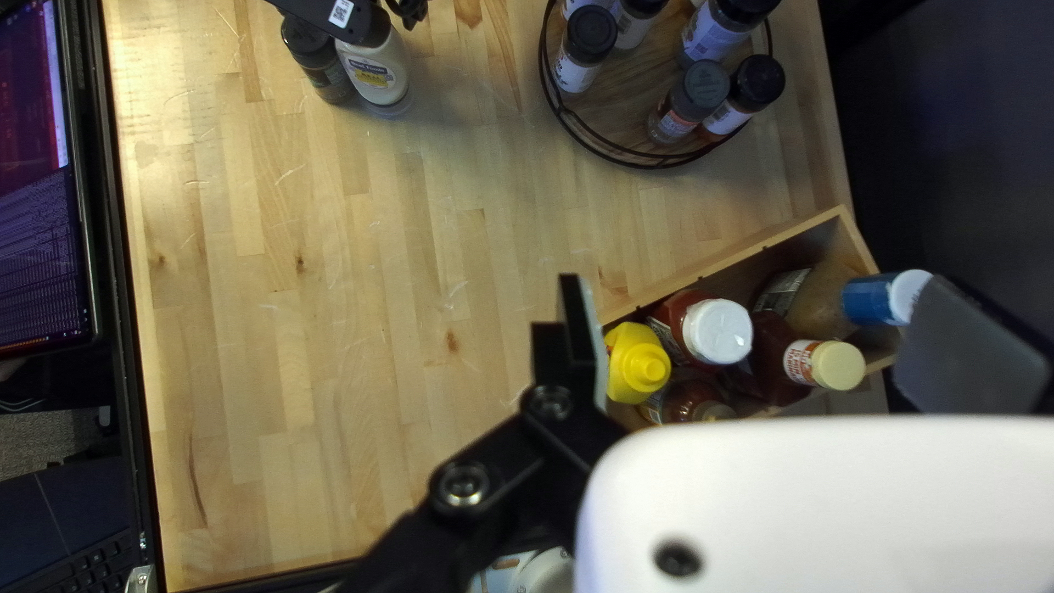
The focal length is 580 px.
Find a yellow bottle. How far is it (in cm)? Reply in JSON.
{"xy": [638, 361], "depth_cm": 46.0}
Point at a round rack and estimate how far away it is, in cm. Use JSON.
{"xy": [601, 114], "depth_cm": 59.8}
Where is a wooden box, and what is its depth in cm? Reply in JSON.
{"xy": [796, 244], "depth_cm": 55.8}
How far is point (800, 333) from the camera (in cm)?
49.5
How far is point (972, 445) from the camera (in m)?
0.084
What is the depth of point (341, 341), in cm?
58.6
